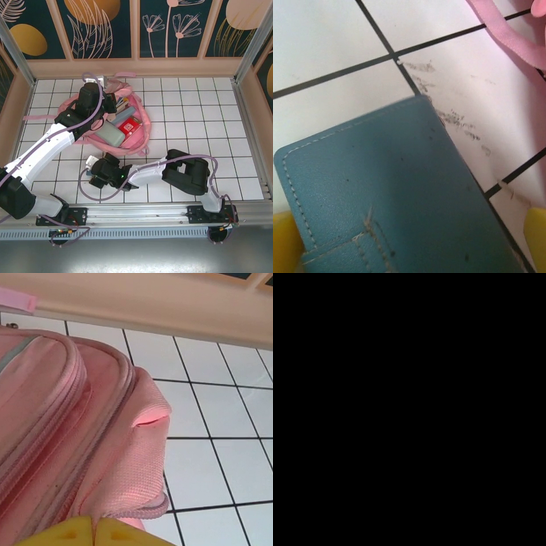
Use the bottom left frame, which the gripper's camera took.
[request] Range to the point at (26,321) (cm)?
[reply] 48.6cm
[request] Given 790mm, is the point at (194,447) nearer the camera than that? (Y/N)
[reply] Y
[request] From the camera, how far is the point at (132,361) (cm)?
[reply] 54.5cm
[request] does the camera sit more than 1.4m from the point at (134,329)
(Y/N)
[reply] N
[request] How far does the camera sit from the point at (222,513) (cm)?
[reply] 47.4cm
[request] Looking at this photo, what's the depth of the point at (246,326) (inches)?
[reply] 28.3in
